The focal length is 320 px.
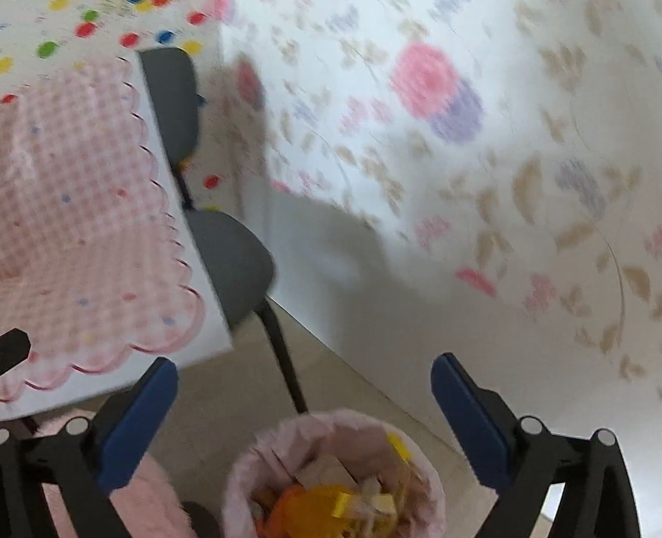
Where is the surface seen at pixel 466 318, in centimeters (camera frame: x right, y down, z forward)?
(22.0, 8.0, 47.6)

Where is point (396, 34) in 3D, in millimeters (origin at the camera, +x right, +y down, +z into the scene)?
(103, -338, 358)

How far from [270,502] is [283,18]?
0.856 m

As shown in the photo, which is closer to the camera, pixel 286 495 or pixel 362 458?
pixel 286 495

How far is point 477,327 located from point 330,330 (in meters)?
0.446

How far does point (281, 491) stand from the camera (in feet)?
1.308

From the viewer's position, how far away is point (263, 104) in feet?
2.173

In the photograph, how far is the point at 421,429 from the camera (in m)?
0.663

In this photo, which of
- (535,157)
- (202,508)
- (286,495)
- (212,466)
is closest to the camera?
(535,157)

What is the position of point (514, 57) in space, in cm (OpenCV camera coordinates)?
(22.1, -24.5, 26.0)

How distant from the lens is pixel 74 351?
247 millimetres

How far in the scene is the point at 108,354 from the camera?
25.6cm

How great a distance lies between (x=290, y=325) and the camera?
956mm

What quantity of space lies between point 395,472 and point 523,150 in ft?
1.499

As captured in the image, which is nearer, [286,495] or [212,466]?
[286,495]

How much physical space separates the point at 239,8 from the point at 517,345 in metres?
0.925

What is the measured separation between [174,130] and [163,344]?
1.405ft

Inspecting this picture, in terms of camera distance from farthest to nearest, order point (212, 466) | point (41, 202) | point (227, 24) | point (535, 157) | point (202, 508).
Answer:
1. point (227, 24)
2. point (212, 466)
3. point (202, 508)
4. point (41, 202)
5. point (535, 157)

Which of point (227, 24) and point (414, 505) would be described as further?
point (227, 24)

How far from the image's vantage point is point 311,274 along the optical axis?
79.6cm

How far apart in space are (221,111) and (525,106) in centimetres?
78.7

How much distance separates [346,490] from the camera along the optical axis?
0.368 metres

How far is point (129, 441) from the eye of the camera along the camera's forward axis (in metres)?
0.063
